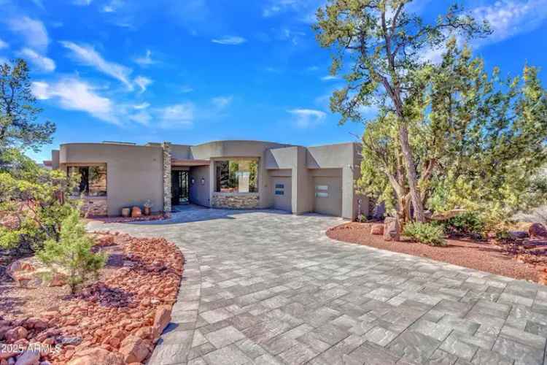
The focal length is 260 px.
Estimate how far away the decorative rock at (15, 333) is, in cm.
274.4
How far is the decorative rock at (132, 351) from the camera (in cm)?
258.2
